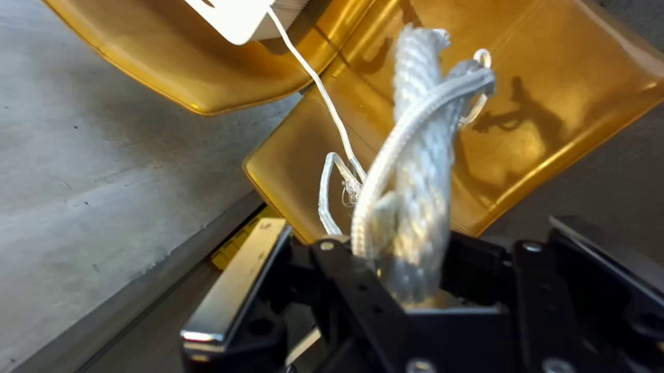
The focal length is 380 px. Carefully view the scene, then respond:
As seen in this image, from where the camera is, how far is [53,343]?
1.330ft

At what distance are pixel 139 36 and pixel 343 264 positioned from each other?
58.3 cm

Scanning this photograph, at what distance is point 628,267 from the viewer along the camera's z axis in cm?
10.6

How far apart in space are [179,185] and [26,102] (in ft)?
0.830

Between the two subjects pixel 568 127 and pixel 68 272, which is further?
pixel 568 127

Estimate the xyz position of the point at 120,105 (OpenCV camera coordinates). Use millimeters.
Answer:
(-397, -152, 715)

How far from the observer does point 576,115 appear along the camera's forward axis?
2.055 feet

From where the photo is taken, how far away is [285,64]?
688 mm

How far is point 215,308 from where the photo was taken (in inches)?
3.72

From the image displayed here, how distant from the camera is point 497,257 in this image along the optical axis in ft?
0.421

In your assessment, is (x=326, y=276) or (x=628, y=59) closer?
(x=326, y=276)

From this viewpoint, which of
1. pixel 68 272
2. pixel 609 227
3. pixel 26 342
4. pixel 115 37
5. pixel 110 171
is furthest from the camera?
pixel 609 227

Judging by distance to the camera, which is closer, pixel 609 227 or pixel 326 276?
pixel 326 276

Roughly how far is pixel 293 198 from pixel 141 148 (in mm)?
337

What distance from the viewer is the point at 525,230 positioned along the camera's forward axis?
148.3 centimetres

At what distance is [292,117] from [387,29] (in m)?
0.227

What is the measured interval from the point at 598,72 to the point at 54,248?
0.815 m

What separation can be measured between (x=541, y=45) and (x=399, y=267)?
62.8 cm

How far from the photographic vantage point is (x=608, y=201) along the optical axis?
137.6 centimetres

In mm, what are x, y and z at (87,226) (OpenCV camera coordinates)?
(-332, 55, 518)

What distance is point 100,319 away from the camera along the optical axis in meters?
0.460

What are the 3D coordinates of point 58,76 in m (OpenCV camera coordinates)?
(-0.466, -0.188, 0.651)

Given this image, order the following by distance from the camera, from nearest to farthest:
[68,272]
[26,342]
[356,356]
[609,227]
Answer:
[356,356]
[26,342]
[68,272]
[609,227]
